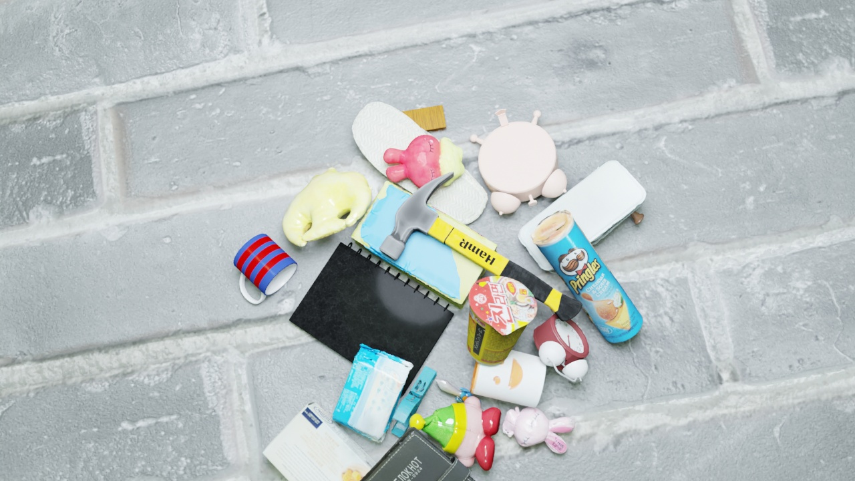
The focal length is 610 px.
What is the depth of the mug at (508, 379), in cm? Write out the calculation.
Edges: (474, 368), (544, 384)
True size ≈ 11.4 cm
Apparent size = √((544 - 474)² + (384 - 368)²) = 72 px
Depth = focal length · true size / apparent size = 610 · 11.4 / 72 = 96.6 cm
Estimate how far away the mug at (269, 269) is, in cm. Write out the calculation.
Edges: (241, 295), (286, 251)
True size ≈ 10.5 cm
Apparent size = √((286 - 241)² + (295 - 251)²) = 63 px
Depth = focal length · true size / apparent size = 610 · 10.5 / 63 = 101.7 cm
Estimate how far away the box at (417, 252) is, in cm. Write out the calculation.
Edges: (368, 208), (479, 277)
True size ≈ 21.9 cm
Apparent size = √((479 - 368)² + (277 - 208)²) = 131 px
Depth = focal length · true size / apparent size = 610 · 21.9 / 131 = 102.0 cm
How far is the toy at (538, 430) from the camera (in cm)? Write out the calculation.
Edges: (506, 412), (572, 430)
True size ≈ 10.9 cm
Apparent size = √((572 - 506)² + (430 - 412)²) = 68 px
Depth = focal length · true size / apparent size = 610 · 10.9 / 68 = 97.8 cm
